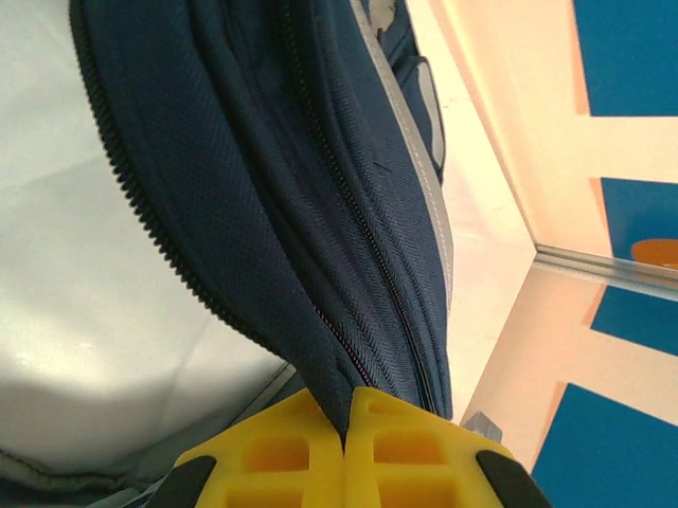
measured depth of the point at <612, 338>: 29.9 in
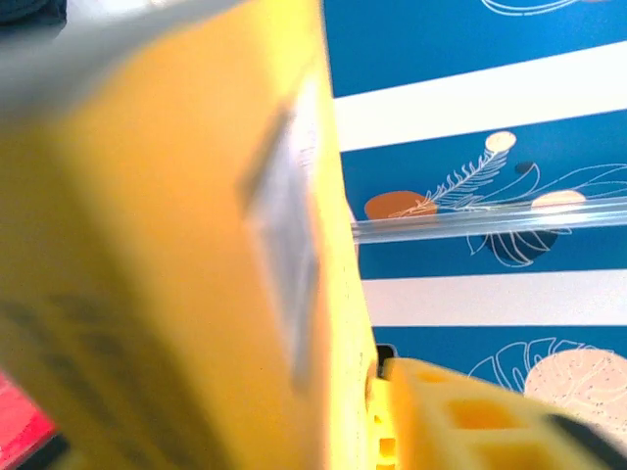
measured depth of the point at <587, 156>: 26.9 in
